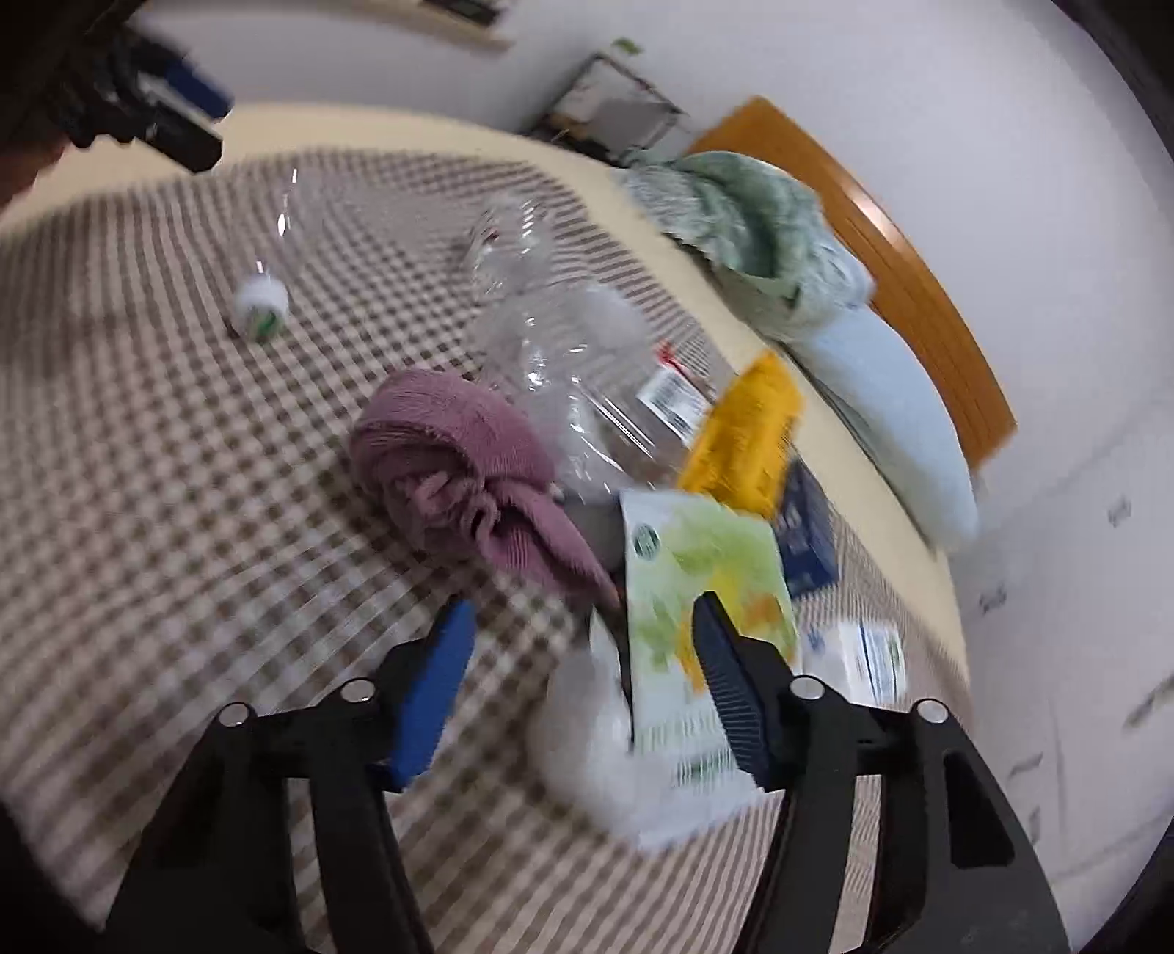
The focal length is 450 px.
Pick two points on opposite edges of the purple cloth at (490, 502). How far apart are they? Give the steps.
True size ≈ 5.8 cm
Edge pixels: (430, 554), (548, 454)
Apparent size = √((548 - 430)² + (554 - 454)²) = 155 px
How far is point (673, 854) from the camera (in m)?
0.162
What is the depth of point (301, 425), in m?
0.165
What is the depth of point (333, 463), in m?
0.167
